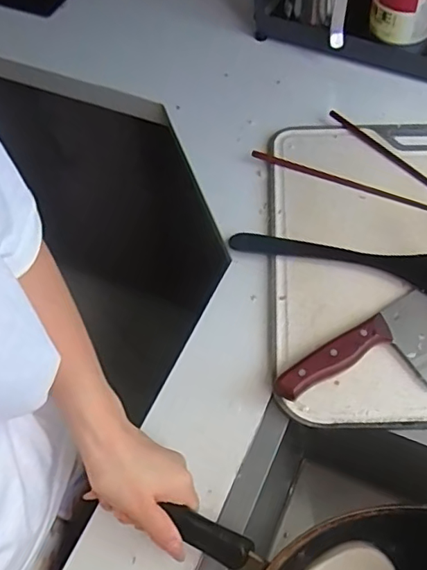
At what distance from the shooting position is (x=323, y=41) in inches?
28.85

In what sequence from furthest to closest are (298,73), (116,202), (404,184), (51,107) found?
(116,202) > (51,107) > (298,73) > (404,184)

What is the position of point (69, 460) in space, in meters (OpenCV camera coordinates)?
(-0.126, 0.160, 0.485)

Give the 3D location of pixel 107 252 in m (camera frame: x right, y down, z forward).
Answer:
(-0.191, -0.058, 1.020)

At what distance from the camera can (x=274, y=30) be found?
76.4 cm

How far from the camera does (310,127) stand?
674 mm

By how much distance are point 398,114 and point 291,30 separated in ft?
0.626

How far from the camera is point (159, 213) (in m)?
0.903

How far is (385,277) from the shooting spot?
539 millimetres

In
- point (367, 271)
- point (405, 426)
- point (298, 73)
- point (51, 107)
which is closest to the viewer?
point (405, 426)

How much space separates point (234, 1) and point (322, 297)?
0.547 m

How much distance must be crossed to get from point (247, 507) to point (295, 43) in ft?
2.060

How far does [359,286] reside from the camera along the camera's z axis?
54.0 centimetres

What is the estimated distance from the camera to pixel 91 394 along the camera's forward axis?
16.11 inches

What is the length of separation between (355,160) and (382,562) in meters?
0.447

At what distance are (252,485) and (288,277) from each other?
21.8 centimetres

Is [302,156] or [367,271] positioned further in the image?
[302,156]

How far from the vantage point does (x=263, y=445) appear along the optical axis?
482 millimetres

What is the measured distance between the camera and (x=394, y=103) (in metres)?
0.739

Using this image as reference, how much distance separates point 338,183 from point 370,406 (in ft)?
0.911

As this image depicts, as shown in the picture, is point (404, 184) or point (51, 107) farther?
point (51, 107)

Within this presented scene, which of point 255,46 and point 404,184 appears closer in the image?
point 404,184

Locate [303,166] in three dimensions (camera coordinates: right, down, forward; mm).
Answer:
(113, -142, 636)
